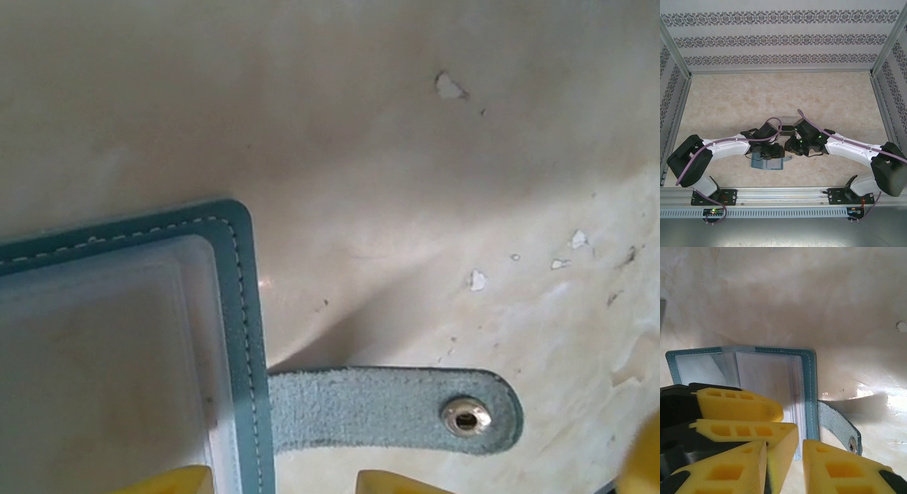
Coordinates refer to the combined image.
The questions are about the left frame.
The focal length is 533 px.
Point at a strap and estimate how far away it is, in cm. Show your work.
Position in the image: (399, 410)
Endpoints: (271, 409), (522, 411)
Apparent size = sqrt((522 - 271)^2 + (411 - 409)^2) = 251 px
Actual size: about 5.4 cm
Depth = focal length * actual size / apparent size = 533 * 5.4 / 251 = 11.5 cm
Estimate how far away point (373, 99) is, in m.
0.108
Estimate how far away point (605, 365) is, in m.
0.214
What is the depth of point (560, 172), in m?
0.151
